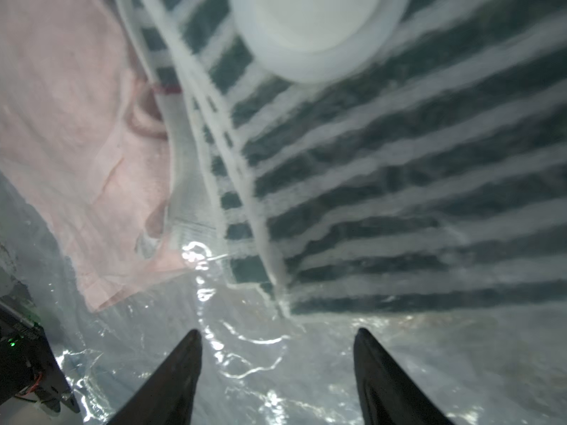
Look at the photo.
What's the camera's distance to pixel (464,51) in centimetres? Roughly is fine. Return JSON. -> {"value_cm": 7}
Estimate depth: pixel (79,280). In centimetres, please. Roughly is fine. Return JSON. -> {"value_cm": 22}
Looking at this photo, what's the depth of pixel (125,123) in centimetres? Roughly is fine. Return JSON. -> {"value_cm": 15}
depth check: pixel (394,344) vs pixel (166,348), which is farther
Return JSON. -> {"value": "pixel (166,348)"}
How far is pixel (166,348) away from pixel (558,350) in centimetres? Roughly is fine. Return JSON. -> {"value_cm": 25}
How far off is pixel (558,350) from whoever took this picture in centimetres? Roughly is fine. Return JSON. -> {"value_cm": 11}
